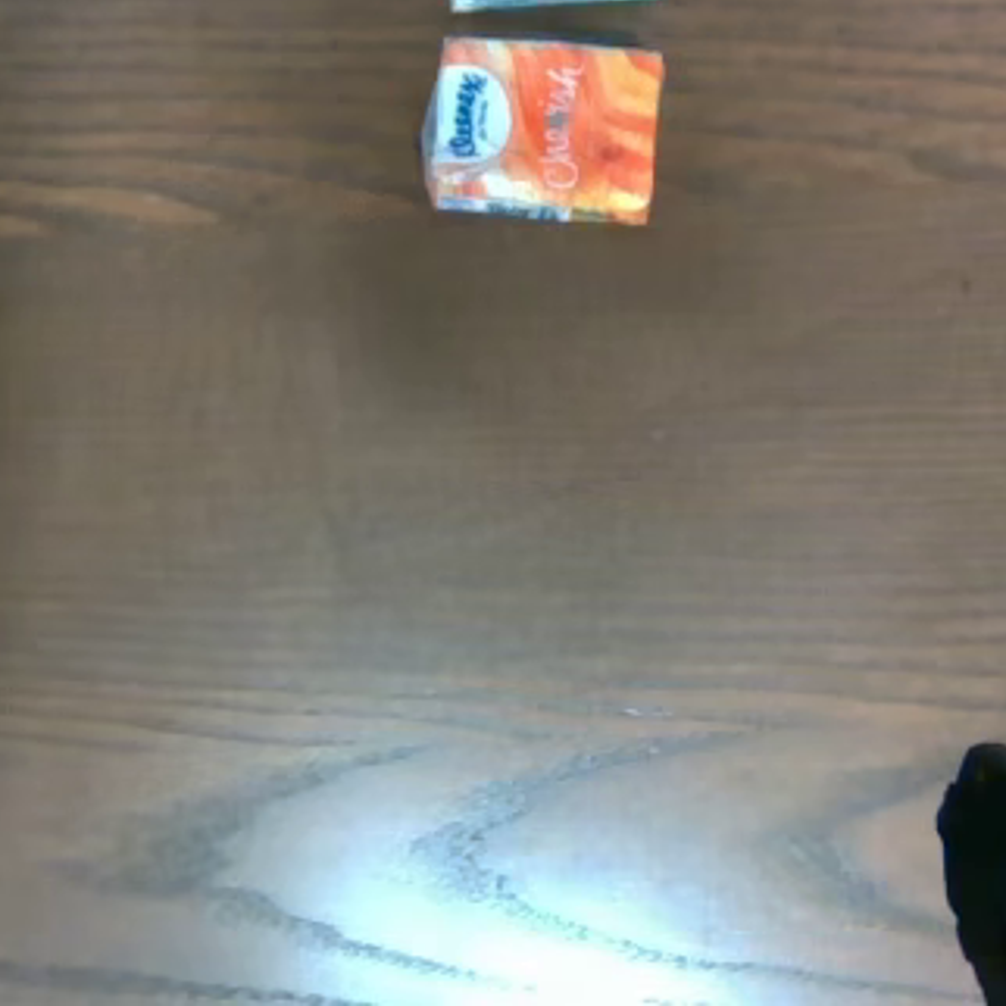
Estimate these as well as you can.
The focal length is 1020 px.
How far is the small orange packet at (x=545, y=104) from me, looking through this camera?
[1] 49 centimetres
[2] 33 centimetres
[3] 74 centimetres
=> [2] 33 centimetres
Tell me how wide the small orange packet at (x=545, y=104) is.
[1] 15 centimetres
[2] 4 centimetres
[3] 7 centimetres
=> [3] 7 centimetres
